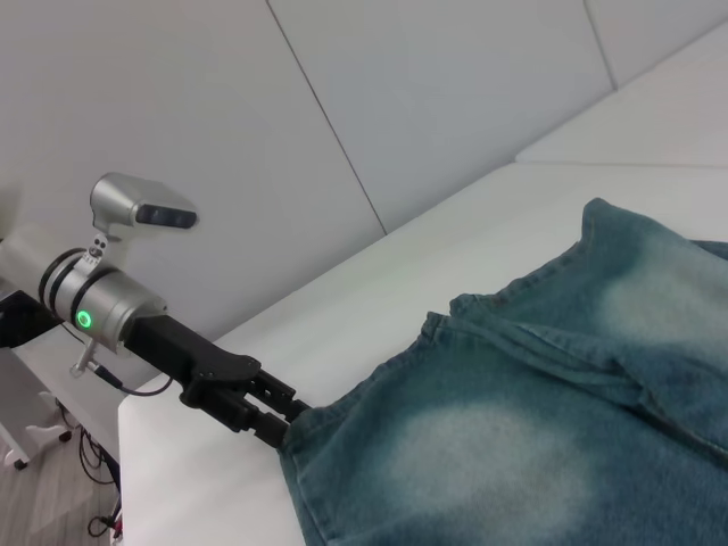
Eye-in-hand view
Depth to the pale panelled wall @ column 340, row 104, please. Approx. 880 mm.
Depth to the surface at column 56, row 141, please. Approx. 778 mm.
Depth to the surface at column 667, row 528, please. Approx. 311 mm.
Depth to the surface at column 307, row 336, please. Approx. 733 mm.
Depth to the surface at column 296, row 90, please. Approx. 858 mm.
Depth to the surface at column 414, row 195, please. Approx. 942 mm.
